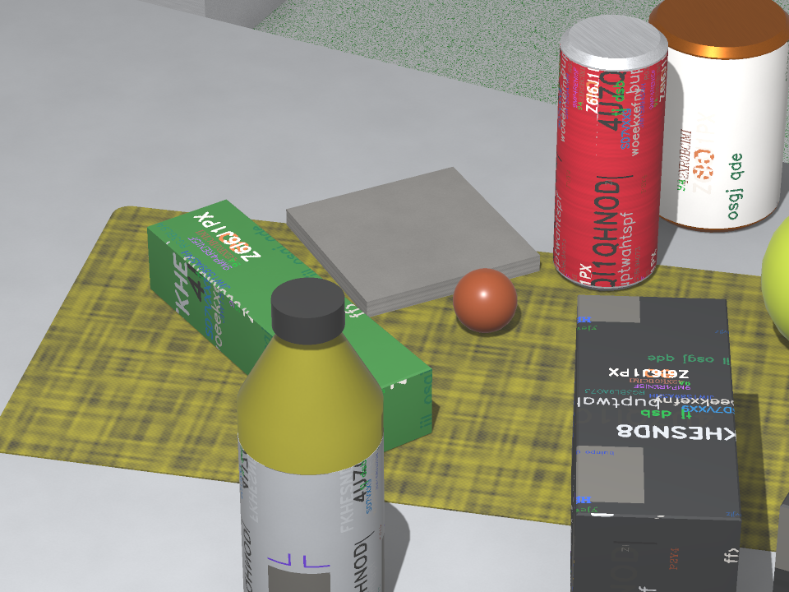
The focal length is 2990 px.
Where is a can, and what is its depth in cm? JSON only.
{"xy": [609, 151], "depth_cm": 146.7}
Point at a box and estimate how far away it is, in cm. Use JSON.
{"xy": [653, 447], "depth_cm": 125.0}
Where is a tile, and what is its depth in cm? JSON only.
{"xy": [409, 240], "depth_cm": 153.9}
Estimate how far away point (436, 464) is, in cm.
139.4
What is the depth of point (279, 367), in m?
1.216
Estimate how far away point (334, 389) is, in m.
1.216
